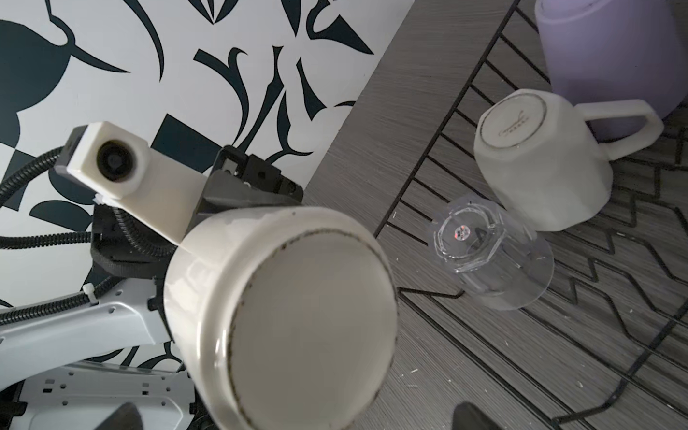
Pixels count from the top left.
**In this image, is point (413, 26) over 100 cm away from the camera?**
No

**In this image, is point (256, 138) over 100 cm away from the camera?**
No

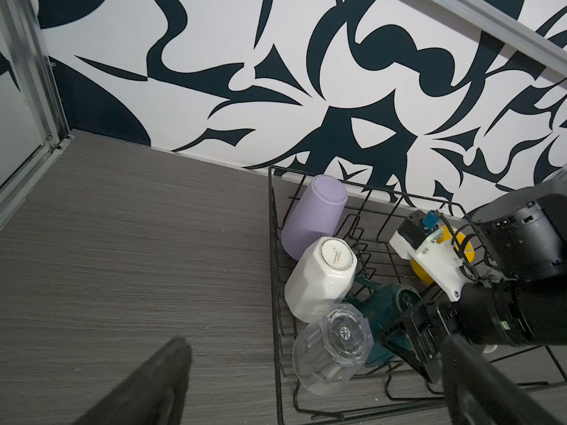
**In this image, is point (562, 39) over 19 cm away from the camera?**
Yes

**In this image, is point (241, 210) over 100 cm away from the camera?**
No

